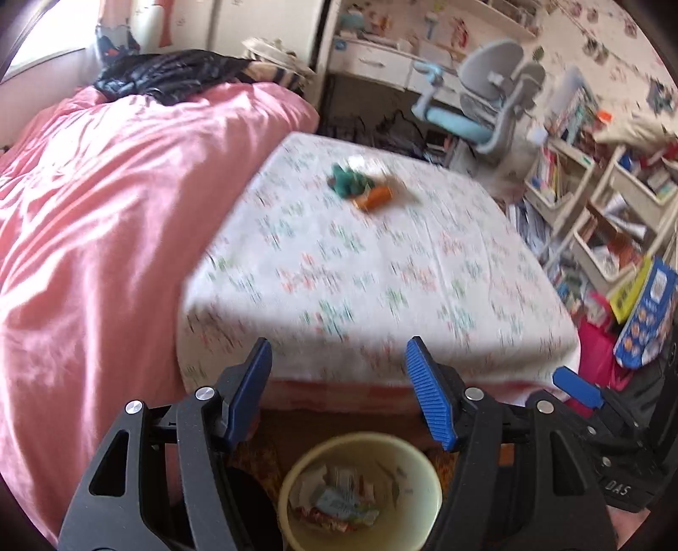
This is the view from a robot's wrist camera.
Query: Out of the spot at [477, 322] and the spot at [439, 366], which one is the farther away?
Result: the spot at [477, 322]
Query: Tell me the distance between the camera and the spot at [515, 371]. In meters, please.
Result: 0.267 m
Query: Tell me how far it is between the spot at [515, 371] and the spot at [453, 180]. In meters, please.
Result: 0.458 m
